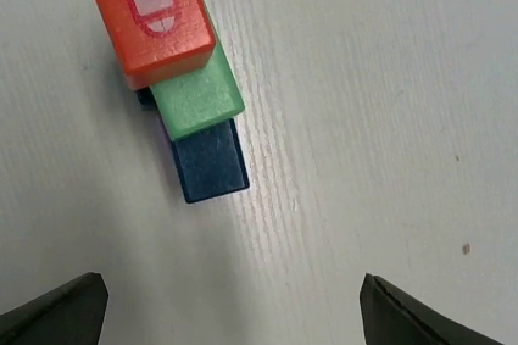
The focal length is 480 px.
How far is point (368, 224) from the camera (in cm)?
27.5
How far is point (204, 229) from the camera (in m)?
0.257
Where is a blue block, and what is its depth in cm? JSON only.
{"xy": [207, 156], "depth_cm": 20.8}
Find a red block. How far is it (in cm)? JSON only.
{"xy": [150, 1], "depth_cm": 13.9}
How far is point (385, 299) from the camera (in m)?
0.127
